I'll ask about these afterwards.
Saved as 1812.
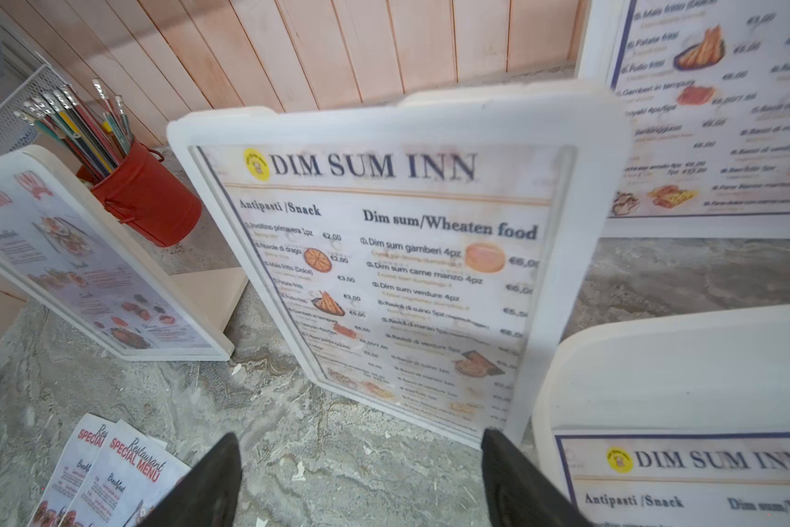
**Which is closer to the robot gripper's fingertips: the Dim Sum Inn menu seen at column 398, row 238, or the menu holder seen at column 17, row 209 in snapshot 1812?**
the Dim Sum Inn menu

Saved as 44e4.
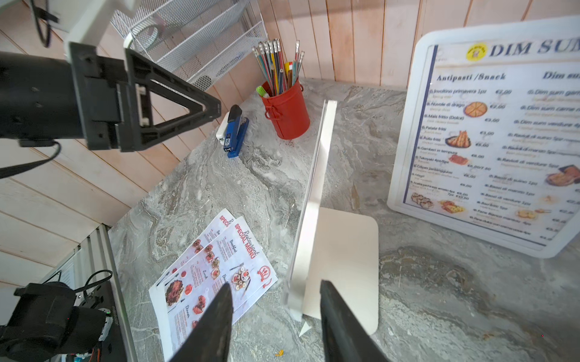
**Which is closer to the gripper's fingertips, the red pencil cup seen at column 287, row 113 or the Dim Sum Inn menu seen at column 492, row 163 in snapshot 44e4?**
the Dim Sum Inn menu

